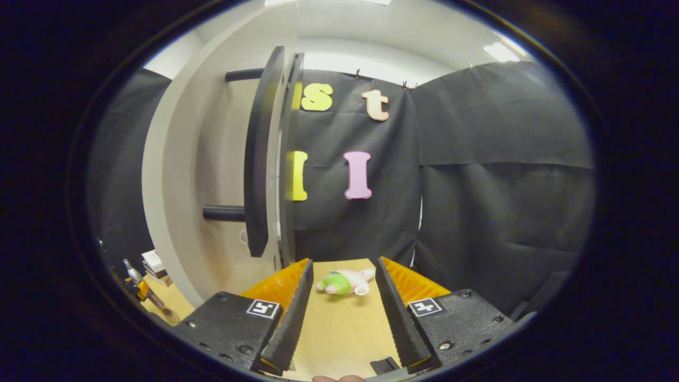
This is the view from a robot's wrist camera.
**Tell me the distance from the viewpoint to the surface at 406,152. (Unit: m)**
About 1.023 m.

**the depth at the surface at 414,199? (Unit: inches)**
About 41.3 in.

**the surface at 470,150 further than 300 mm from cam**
Yes.

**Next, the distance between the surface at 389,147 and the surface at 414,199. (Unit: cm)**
About 41.6 cm.

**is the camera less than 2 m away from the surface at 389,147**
Yes.

